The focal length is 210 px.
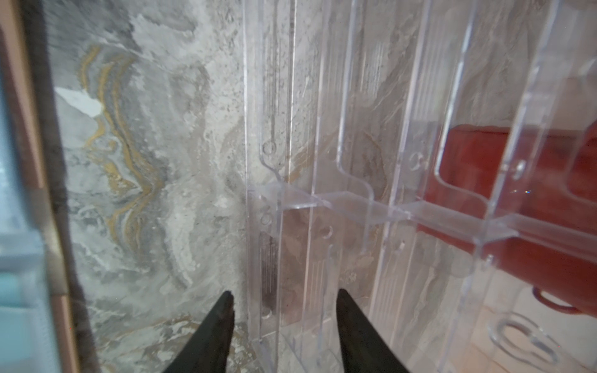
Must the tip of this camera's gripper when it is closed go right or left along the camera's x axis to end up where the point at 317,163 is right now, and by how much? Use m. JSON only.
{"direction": "right", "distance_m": 0.020}

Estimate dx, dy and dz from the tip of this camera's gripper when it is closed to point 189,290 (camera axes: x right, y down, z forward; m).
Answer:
(-0.049, 0.002, 0.016)

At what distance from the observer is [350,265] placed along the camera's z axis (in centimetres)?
15.6

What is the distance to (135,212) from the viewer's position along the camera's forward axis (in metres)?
0.091

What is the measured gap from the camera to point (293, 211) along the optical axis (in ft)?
0.404

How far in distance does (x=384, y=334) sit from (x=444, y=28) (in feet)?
0.796

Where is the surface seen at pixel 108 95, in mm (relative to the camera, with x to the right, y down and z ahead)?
(-65, -31, 77)

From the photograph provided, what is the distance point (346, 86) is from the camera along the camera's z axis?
11.6 centimetres

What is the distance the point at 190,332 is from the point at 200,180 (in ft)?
0.273

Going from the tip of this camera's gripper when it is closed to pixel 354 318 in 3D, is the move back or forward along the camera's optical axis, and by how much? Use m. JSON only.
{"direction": "back", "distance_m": 0.017}

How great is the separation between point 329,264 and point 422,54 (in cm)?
14.2

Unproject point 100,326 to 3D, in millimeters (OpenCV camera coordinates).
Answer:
(-86, 63, 97)

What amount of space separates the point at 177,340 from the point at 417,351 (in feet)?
0.905

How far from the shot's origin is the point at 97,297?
0.307 feet

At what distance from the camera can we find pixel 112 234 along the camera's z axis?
9.0 cm

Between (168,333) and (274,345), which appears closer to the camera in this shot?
(168,333)

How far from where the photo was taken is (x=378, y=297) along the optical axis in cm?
18.3

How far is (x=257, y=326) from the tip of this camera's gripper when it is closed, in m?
0.058

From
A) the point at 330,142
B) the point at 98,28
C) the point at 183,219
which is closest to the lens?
the point at 98,28

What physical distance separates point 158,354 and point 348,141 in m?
0.154

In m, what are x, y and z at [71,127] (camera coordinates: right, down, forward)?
(-0.077, -0.019, 0.076)

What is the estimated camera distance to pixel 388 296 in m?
0.190

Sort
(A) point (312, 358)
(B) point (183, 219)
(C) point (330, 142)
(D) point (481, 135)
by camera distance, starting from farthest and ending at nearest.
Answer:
(A) point (312, 358)
(D) point (481, 135)
(C) point (330, 142)
(B) point (183, 219)

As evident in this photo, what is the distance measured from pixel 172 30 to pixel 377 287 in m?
0.210

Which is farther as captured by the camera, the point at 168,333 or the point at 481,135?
the point at 481,135

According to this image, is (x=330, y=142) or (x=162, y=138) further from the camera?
(x=330, y=142)

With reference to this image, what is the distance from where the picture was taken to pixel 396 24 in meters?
0.119
